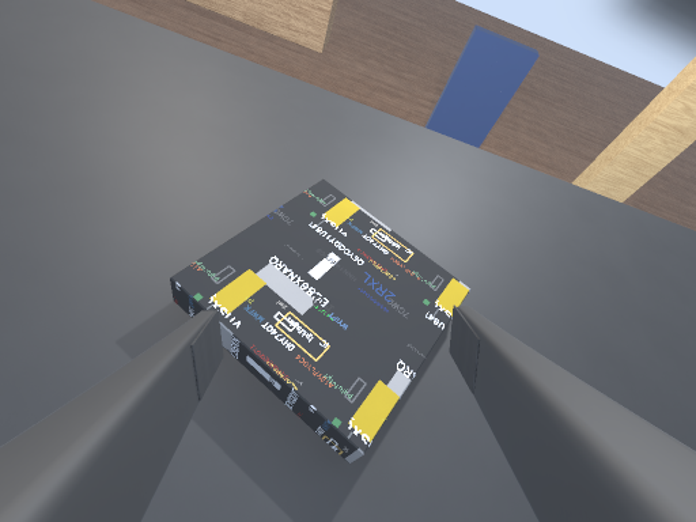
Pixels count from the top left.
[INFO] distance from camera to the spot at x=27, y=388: 0.189 m.
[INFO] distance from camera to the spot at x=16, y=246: 0.230 m.
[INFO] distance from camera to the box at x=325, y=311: 0.230 m.
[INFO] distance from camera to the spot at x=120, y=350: 0.211 m.
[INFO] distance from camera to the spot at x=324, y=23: 2.185 m.
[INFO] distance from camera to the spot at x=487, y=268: 0.334 m.
